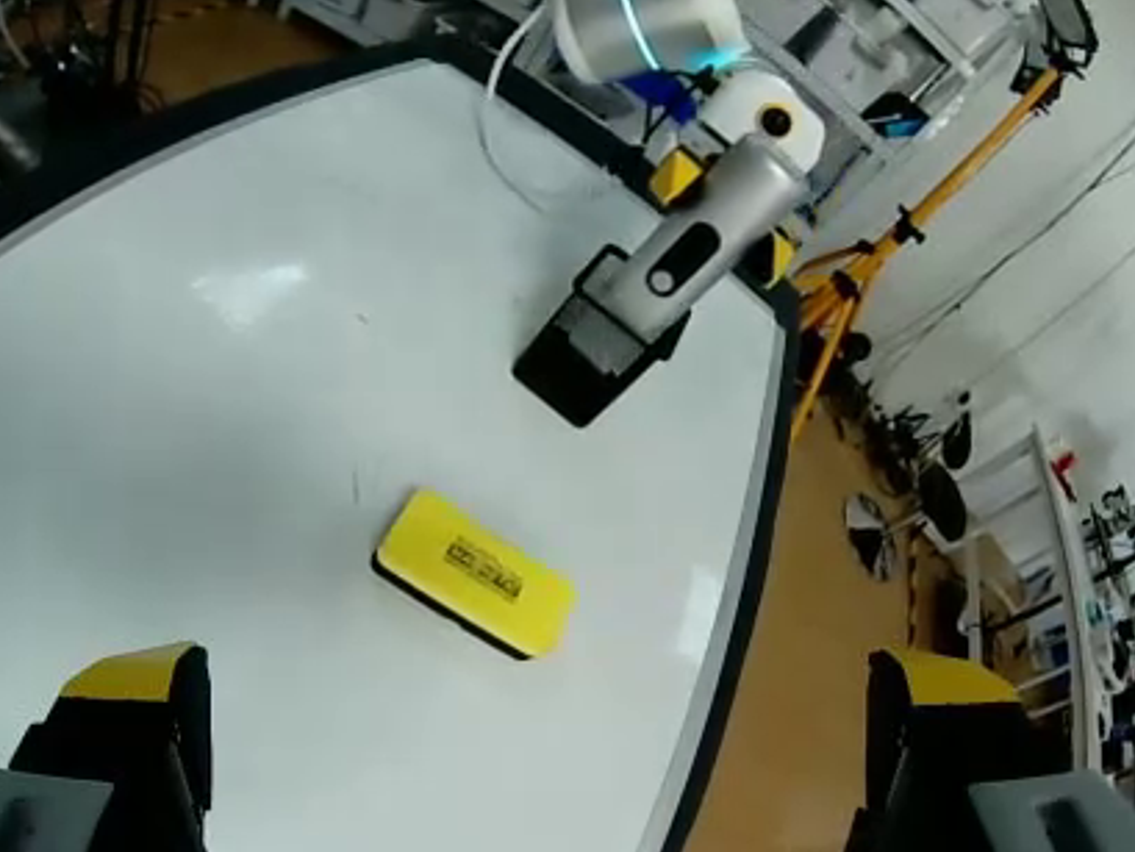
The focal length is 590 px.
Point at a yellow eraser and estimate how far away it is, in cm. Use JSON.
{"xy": [453, 564], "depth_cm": 30.2}
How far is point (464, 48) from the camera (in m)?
0.729
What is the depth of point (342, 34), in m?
2.137
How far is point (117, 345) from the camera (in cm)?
28.9
